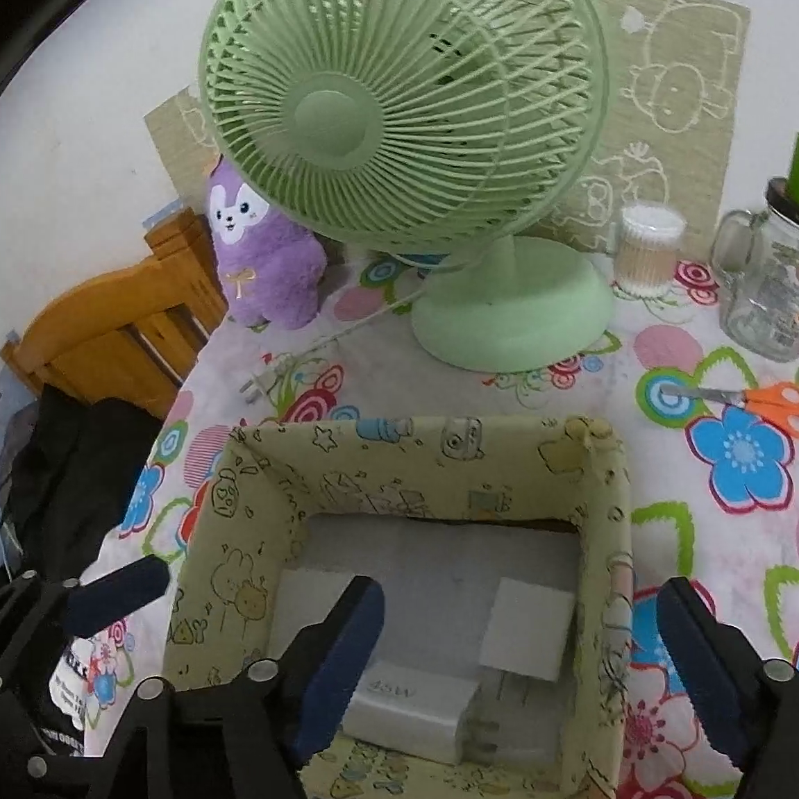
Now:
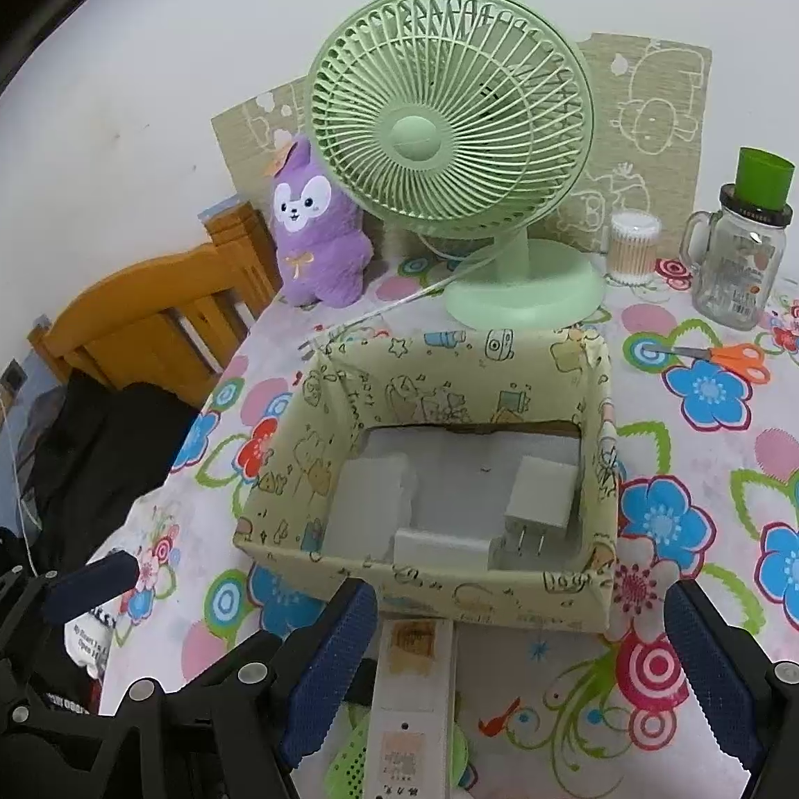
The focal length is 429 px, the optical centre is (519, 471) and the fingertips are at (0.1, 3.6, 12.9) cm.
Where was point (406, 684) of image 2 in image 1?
out of view
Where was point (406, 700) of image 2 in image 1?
out of view
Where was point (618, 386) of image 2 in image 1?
[631, 453]
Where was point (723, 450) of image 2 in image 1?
[759, 540]
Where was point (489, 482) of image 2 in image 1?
[462, 598]
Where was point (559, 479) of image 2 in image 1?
[549, 613]
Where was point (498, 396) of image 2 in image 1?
[467, 495]
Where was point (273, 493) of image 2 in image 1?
[193, 643]
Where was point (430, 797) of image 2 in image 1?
out of view
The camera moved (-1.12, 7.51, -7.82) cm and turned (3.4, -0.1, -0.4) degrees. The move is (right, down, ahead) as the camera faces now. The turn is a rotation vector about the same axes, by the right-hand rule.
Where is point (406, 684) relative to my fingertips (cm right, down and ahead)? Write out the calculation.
Same point in image 1: out of view, so can't triangulate
Estimated depth: about 21.3 cm
Right of the camera: about -6.3 cm
Down from the camera: about 12.0 cm
From the fingertips = (right, down, depth) - fingertips = (-6.3, 12.0, 21.3) - (0.1, 3.6, 12.9) = (-6.4, 8.4, 8.4) cm
Between the fingers? no
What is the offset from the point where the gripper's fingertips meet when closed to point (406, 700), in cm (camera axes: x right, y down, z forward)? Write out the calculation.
Same point in image 1: out of view, so can't triangulate
Estimated depth: about 20.5 cm
Right of the camera: about -6.2 cm
Down from the camera: about 12.6 cm
From the fingertips = (right, down, depth) - fingertips = (-6.2, 12.6, 20.5) - (0.1, 3.6, 12.9) = (-6.3, 9.0, 7.6) cm
Between the fingers? no
